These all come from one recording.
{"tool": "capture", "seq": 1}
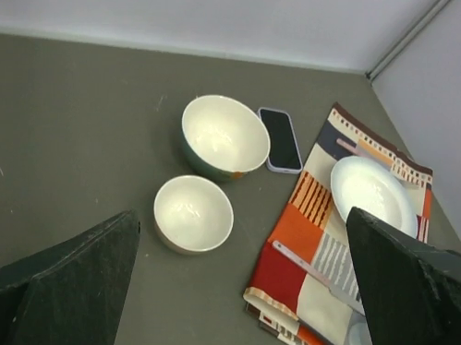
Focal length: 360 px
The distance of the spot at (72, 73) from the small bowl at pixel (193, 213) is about 324 mm.
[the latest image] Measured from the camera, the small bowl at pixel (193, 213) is 557 mm away.
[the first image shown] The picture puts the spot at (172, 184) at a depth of 520 mm.
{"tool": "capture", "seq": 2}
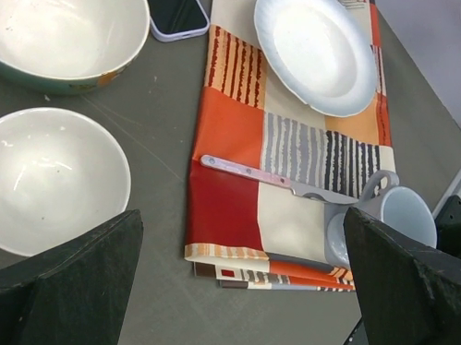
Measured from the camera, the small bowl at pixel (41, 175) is 310 mm away.
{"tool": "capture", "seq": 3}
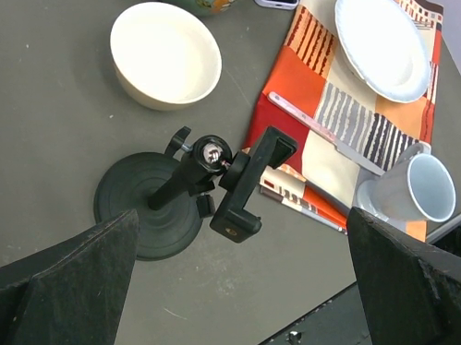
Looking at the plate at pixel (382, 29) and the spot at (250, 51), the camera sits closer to the spot at (250, 51).
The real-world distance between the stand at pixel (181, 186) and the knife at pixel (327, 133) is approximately 297 mm.
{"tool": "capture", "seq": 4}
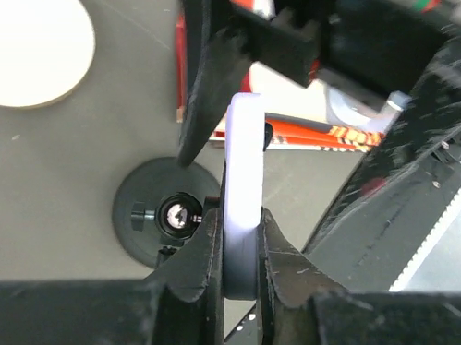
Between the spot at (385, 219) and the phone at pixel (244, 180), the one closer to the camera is the phone at pixel (244, 180).
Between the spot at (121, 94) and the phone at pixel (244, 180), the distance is 283 mm.
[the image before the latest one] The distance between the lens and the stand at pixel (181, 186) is 271 mm.
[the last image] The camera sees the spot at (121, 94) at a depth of 368 mm.
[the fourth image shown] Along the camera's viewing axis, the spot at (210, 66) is 179 mm out.
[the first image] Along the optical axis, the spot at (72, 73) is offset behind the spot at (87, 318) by 519 mm.
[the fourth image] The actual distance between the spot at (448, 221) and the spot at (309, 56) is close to 403 mm.
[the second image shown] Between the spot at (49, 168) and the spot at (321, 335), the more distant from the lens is the spot at (321, 335).
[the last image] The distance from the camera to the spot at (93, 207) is 349 mm.
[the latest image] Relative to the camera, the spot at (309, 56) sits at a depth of 180 mm.
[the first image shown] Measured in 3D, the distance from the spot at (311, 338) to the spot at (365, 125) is 552 mm.
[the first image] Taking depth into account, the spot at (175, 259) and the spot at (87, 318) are 430 mm apart.
